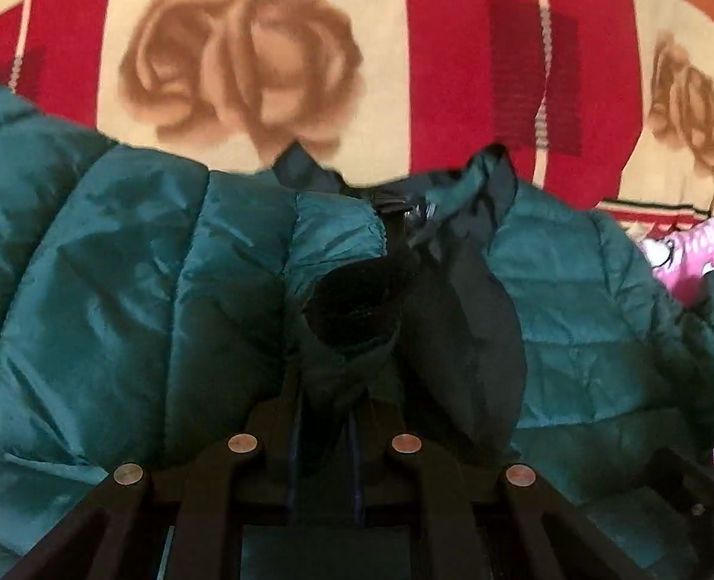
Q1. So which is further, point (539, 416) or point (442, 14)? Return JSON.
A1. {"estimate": "point (442, 14)"}

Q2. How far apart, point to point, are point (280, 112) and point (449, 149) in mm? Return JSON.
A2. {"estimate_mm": 134}

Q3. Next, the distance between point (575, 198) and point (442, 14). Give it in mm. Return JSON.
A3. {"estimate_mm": 200}

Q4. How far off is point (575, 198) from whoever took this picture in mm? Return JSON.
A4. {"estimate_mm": 296}

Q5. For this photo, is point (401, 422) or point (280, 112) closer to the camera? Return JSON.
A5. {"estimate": "point (401, 422)"}

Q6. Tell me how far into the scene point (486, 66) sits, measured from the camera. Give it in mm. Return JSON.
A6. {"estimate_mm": 250}

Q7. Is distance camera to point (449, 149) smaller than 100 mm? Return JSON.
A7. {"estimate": false}

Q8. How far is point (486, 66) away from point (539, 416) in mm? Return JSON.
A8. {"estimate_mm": 258}

